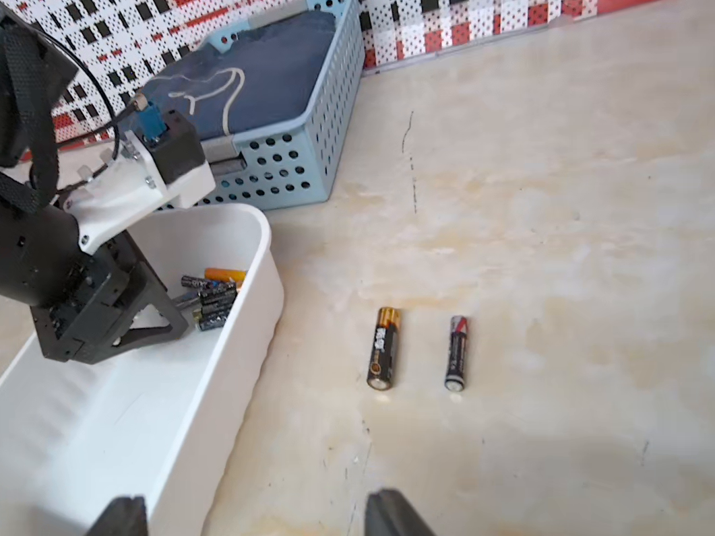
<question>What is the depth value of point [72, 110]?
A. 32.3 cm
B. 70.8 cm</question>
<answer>B.</answer>
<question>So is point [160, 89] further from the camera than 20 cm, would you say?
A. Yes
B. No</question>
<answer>A.</answer>
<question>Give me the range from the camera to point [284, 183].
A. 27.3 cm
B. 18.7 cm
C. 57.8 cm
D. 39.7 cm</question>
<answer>D.</answer>
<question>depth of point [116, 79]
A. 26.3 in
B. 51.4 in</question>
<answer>A.</answer>
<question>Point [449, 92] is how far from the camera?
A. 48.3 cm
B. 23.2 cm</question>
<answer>A.</answer>
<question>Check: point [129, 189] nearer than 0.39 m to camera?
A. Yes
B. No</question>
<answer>A.</answer>
